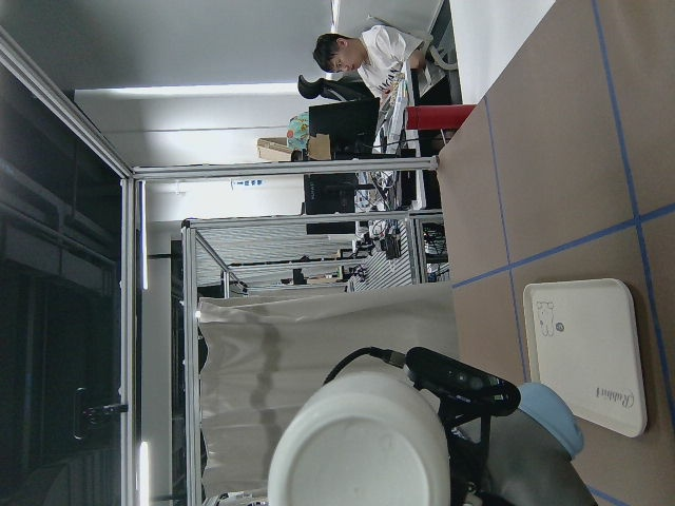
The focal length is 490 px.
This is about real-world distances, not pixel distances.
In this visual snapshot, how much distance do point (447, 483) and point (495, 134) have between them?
92.7cm

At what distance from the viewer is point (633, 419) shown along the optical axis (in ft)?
2.208

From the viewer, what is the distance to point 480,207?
1.191 metres

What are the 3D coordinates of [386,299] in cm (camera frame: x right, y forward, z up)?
(19.2, 196.2, -19.5)

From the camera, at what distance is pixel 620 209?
2.248ft

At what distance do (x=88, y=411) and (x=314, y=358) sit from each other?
2.918 ft

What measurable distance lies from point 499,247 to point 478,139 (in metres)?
0.273

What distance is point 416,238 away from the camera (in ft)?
6.878

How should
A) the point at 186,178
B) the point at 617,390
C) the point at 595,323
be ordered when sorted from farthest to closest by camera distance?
the point at 186,178 → the point at 595,323 → the point at 617,390

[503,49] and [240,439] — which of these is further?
[240,439]

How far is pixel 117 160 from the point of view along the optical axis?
1.280 meters

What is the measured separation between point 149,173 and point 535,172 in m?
1.072

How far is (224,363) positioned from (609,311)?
1.538 meters

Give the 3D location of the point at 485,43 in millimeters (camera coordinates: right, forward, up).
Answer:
(402, 1335, 570)

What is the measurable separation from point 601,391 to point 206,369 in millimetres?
1527

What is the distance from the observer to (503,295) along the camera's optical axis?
108.9cm

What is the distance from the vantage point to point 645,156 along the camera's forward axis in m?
0.628

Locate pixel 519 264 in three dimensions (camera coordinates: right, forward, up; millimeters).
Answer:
(372, 1004, -26)

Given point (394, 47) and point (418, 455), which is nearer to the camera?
point (418, 455)

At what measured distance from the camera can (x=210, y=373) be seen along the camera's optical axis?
193.0cm

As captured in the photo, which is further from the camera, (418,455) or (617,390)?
(617,390)

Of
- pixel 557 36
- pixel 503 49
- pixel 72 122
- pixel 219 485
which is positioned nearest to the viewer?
pixel 557 36

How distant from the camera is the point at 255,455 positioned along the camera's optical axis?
6.133 feet
